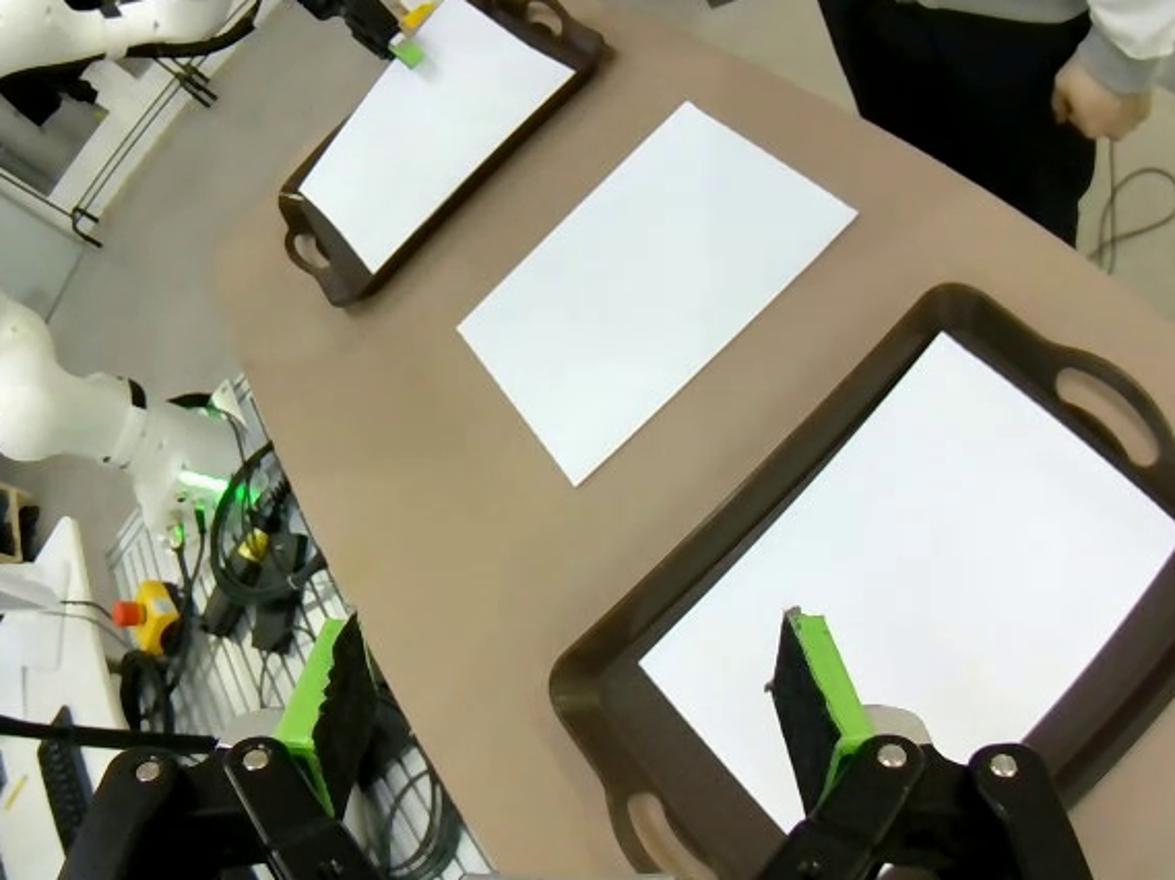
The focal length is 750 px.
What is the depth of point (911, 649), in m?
0.394
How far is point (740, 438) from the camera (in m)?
0.504
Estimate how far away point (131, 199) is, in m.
3.719
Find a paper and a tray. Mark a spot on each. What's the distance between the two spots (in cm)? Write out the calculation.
Paper: pixel (701, 226), depth ≈ 58.2 cm
Tray: pixel (632, 736), depth ≈ 45.8 cm
Gap in the image plane ≈ 36.8 cm
Depth gap = 58.2 − 45.8 = 12.4 cm
Distance = √(gap in the image plane² + depth gap²) = √(36.8² + 12.4²) = 38.8 cm
